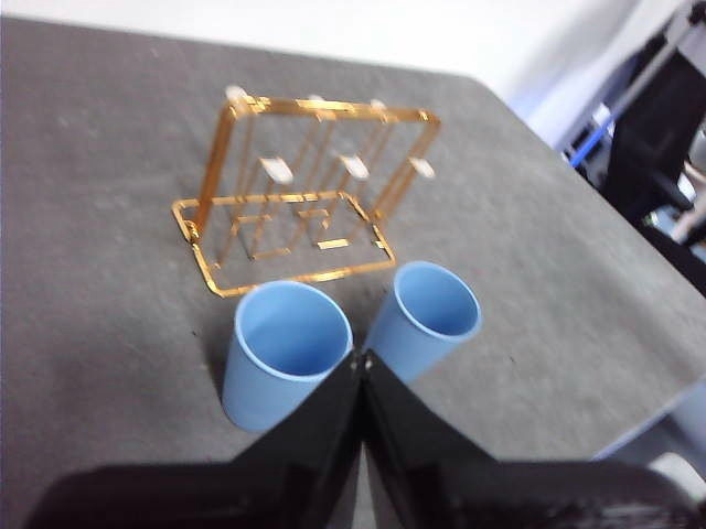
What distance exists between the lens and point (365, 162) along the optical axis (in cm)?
73.4

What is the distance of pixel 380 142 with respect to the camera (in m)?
0.787

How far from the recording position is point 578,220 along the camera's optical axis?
0.878 m

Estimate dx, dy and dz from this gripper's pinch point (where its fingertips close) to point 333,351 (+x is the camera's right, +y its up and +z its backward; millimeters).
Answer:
(-20, -38, -244)

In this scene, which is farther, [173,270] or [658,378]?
[658,378]

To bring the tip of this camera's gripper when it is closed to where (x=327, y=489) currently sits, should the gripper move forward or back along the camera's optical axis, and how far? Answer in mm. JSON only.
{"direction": "back", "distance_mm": 51}

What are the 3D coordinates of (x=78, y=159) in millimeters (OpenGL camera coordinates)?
(-290, 109, -517)

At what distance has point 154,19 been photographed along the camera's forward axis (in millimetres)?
725

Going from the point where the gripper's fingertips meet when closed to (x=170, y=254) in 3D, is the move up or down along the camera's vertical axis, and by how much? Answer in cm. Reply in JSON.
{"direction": "up", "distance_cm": 3.8}

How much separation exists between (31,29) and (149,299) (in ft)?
1.444

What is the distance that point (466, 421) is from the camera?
0.488 m

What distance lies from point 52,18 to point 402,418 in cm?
78.7

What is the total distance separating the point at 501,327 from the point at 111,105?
53.3cm

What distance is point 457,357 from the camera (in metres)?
0.542

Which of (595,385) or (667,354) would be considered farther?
(667,354)

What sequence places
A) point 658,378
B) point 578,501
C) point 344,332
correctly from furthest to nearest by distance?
point 658,378 → point 344,332 → point 578,501

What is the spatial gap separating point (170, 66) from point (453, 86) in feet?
1.988

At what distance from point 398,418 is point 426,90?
98.4 centimetres

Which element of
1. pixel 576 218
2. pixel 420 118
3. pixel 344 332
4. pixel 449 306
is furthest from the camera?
pixel 576 218

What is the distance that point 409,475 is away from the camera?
0.073 m

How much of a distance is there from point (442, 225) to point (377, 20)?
449 mm

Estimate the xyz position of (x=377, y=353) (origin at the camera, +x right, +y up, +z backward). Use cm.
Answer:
(1.5, -8.0, -45.2)

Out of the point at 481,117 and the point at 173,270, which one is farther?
the point at 481,117

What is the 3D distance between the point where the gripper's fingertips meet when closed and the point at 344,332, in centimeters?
24.0

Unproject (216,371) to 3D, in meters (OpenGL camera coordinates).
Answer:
(-0.122, -0.090, -0.423)

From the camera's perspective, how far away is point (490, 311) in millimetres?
616

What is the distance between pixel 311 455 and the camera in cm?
8.0
